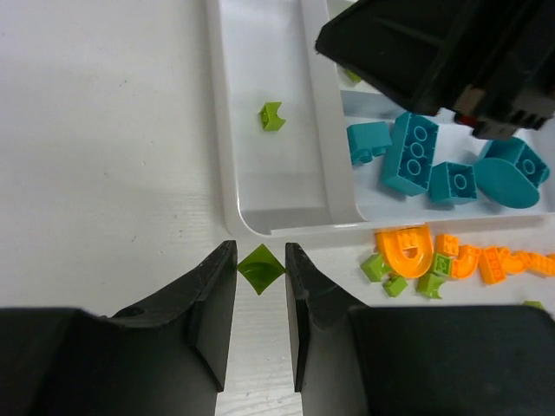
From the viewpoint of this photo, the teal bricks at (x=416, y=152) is 28 cm away.
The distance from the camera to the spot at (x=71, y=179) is 21 cm.
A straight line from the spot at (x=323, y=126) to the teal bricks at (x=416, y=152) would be 8 cm long.
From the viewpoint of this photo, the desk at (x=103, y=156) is 22 cm away.
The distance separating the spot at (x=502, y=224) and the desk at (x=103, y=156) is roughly 35 cm.
